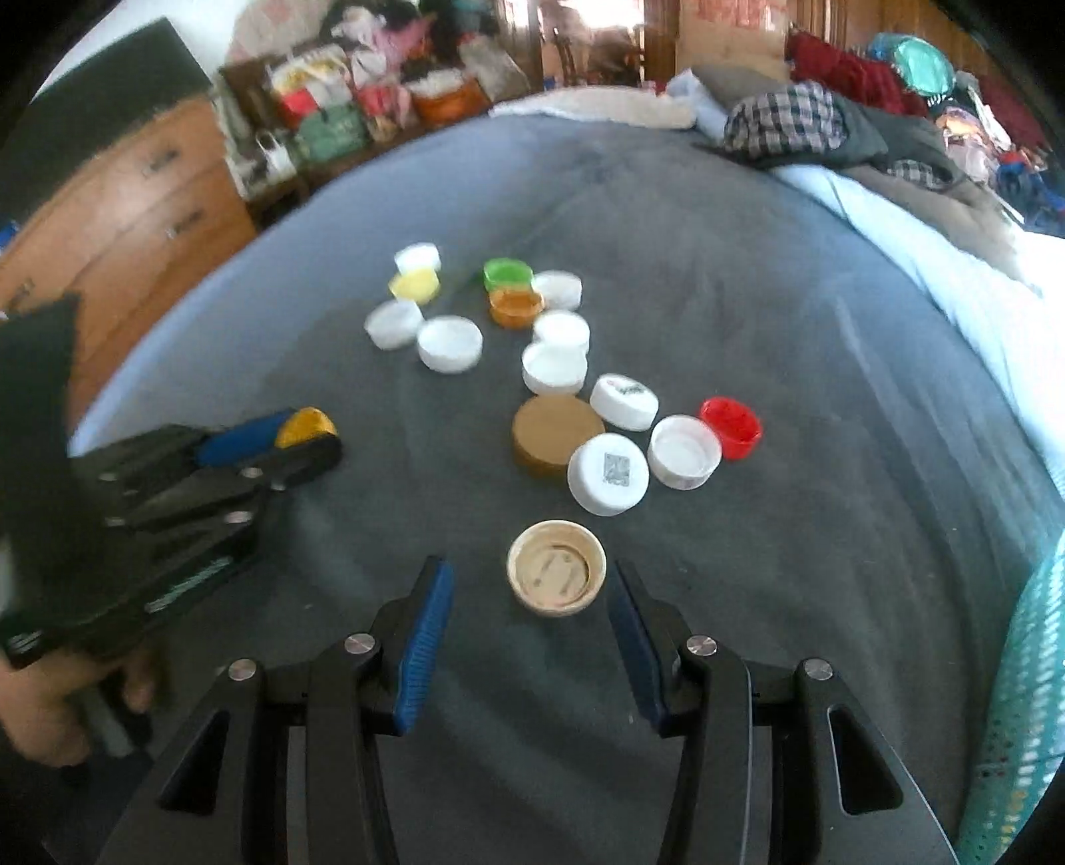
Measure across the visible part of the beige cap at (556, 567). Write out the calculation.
Real span ≈ 3.2 cm
Edges: (556, 520), (556, 617)
Apparent span = 617 - 520 = 97 px
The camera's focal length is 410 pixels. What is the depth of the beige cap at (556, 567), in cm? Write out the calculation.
Depth = focal length · real span / apparent span = 410 · 3.2 / 97 = 13.5 cm
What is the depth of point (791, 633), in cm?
12.1
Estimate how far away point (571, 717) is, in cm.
11.2
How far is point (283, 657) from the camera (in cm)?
12.2
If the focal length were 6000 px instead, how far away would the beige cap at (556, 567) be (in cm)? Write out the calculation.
Depth = focal length · real span / apparent span = 6000 · 3.2 / 97 = 197.9 cm
